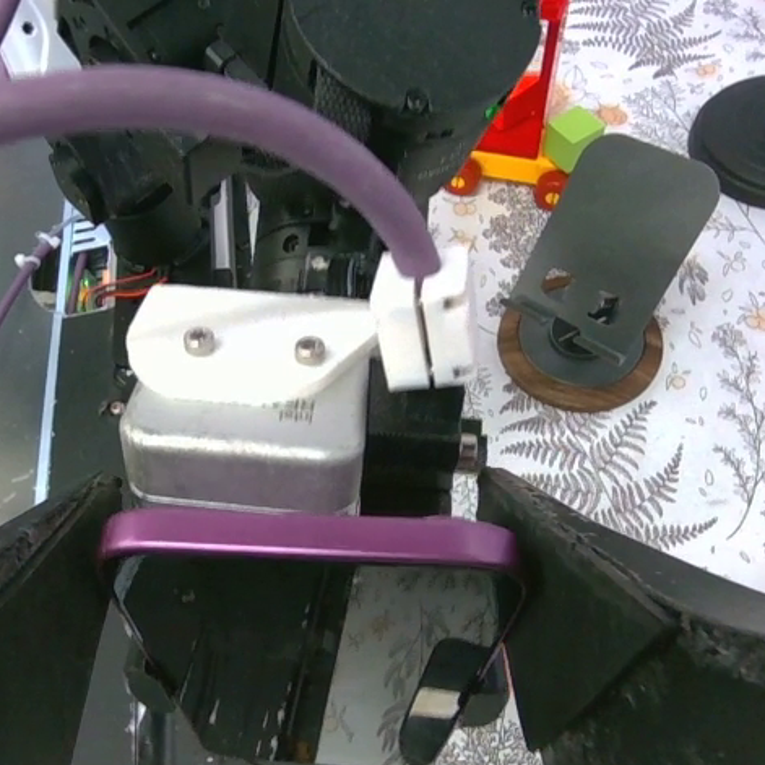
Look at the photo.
**Question:** Facing the camera, which way do I nudge the wooden disc @ (566, 397) so it gets nearer the purple phone @ (322, 624), my left or right?
**Answer:** right

**Question:** Starting your eye at the purple phone @ (322, 624) in the image and moving it to the wooden disc @ (566, 397), does your gaze move right or left?
**Answer:** right

